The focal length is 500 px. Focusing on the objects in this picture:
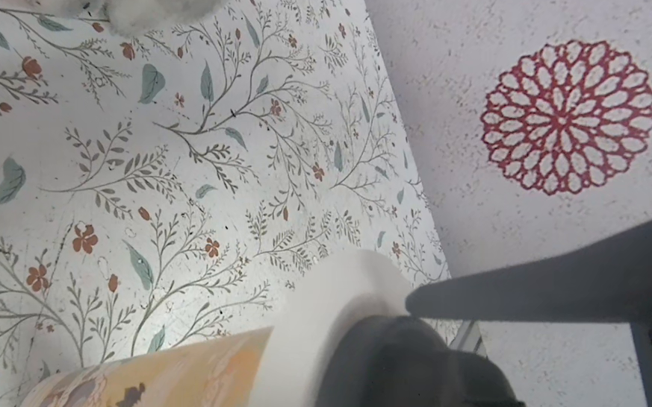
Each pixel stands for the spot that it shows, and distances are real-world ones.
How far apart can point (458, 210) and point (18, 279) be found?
64.5 cm

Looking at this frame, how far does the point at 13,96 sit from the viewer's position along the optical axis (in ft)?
0.80

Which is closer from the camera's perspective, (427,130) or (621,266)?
(621,266)

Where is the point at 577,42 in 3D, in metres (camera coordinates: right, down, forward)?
(0.275, -0.171, 0.671)

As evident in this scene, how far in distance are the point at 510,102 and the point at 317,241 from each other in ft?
1.19

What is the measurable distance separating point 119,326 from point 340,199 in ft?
1.00

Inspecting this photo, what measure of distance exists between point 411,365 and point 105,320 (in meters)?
0.20

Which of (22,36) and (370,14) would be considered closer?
(22,36)

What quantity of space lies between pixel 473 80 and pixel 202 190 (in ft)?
1.57

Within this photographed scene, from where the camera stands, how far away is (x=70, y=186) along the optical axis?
0.26 m

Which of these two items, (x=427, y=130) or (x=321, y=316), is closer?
(x=321, y=316)

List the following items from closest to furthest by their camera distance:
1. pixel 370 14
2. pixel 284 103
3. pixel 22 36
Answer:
1. pixel 22 36
2. pixel 284 103
3. pixel 370 14

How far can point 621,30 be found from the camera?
2.140 feet

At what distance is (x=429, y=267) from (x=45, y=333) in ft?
1.80

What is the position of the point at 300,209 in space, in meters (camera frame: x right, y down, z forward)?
(-0.027, 0.006, 0.467)

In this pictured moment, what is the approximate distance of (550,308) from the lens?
0.416 ft

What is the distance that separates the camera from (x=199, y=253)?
34.1 cm

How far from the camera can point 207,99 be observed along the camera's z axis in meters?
0.39

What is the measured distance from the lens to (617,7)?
0.65 meters

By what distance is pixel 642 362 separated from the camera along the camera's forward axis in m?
0.17

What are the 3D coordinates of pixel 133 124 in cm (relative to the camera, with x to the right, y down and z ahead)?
(-12.8, -4.9, 31.4)

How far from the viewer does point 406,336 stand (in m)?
0.13

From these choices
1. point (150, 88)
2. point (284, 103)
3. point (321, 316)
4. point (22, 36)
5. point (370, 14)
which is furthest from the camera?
point (370, 14)
